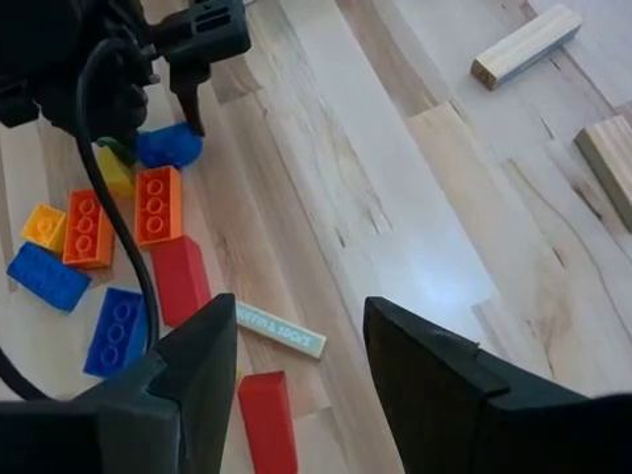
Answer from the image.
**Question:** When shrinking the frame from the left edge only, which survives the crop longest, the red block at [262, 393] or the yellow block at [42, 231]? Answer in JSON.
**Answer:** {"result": "the red block"}

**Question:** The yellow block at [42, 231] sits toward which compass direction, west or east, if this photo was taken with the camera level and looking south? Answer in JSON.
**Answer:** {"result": "east"}

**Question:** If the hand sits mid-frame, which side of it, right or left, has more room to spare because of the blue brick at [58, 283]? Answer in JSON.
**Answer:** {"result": "right"}

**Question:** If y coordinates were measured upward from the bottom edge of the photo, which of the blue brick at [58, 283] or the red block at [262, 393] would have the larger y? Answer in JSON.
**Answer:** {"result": "the blue brick"}

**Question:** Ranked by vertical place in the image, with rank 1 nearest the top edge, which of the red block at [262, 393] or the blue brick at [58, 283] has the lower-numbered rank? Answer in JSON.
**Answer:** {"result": "the blue brick"}

